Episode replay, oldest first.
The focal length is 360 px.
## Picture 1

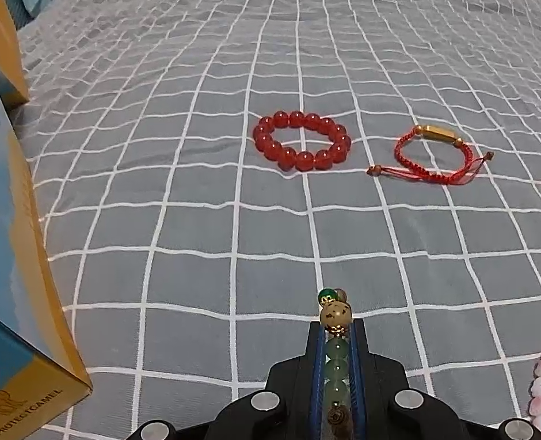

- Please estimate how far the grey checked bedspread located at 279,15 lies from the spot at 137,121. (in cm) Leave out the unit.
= 36.4
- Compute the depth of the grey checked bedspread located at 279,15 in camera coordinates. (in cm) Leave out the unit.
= 52.7
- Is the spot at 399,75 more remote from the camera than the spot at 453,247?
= Yes.
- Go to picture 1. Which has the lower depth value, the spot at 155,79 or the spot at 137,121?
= spot at 137,121
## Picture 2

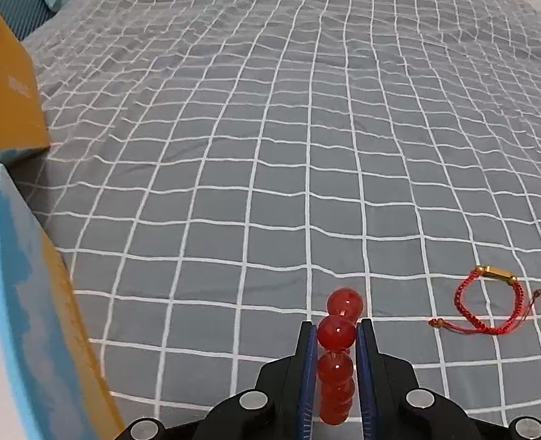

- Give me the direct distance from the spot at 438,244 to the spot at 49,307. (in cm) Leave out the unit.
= 29.5
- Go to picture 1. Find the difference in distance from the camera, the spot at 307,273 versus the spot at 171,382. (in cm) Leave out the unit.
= 4.4
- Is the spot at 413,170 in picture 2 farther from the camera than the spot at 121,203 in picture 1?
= Yes.
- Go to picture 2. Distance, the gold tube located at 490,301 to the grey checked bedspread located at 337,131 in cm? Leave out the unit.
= 23.3
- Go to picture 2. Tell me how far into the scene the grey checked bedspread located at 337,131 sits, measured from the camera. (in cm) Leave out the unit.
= 37.2
